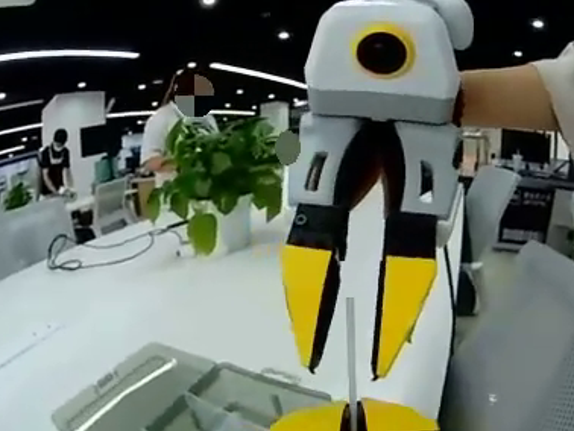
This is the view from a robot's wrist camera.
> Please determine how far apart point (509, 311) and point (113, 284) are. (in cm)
69.5
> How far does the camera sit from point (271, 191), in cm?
71.3
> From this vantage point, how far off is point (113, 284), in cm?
60.9
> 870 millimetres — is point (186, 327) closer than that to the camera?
yes
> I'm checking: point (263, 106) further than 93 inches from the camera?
yes
